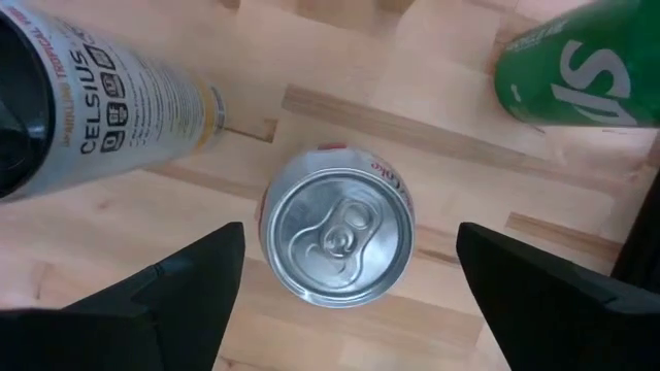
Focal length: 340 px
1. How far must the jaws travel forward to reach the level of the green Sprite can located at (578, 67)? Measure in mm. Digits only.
68
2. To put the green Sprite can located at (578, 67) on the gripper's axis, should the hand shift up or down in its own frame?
up
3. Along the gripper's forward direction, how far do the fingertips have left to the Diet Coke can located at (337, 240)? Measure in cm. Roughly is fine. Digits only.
1
